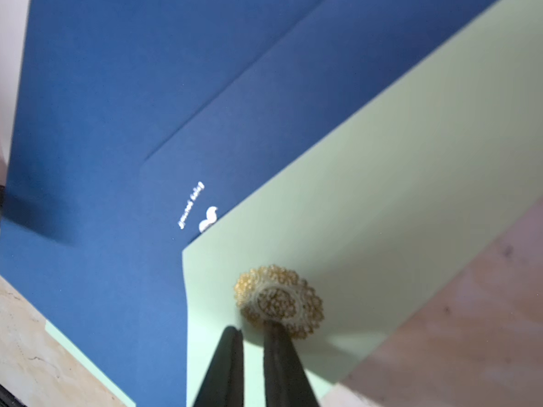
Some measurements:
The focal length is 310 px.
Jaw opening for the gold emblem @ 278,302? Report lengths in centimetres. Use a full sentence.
The width across the gold emblem @ 278,302 works out to 1.6 centimetres.
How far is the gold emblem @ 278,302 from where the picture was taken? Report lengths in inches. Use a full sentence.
The camera sees the gold emblem @ 278,302 at a depth of 3.6 inches.
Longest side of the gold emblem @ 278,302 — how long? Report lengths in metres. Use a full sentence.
Tip to tip, the gold emblem @ 278,302 measures about 0.027 metres.
